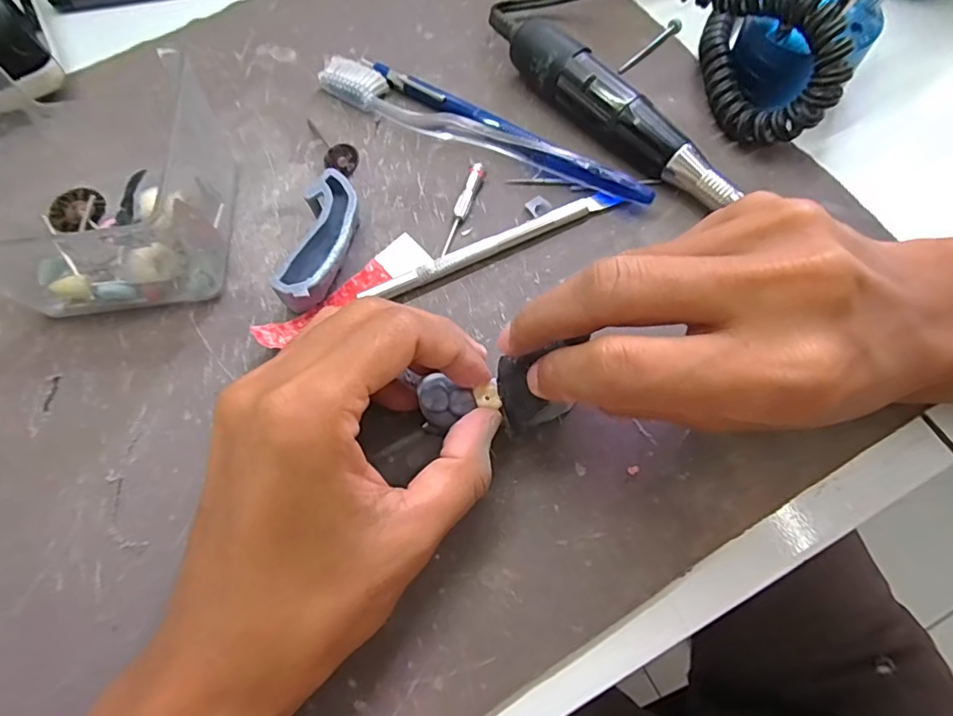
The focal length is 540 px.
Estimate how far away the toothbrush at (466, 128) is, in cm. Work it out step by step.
Edges: (321, 70), (654, 193)
True size across the view: about 17.7 cm
Size in the image = sqrt((654 - 321)^2 + (193 - 70)^2) = 355 px
Depth = focal length * true size / size in the image = 540 * 17.7 / 355 = 26.9 cm
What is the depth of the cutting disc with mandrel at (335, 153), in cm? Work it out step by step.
Edges: (307, 125), (359, 157)
True size across the view: about 3.2 cm
Size in the image = sqrt((359 - 307)^2 + (157 - 125)^2) = 61 px
Depth = focal length * true size / size in the image = 540 * 3.2 / 61 = 28.3 cm
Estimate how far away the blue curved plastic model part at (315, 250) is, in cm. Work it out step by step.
Edges: (345, 176), (289, 310)
True size across the view: about 6.5 cm
Size in the image = sqrt((345 - 289)^2 + (310 - 176)^2) = 145 px
Depth = focal length * true size / size in the image = 540 * 6.5 / 145 = 24.2 cm
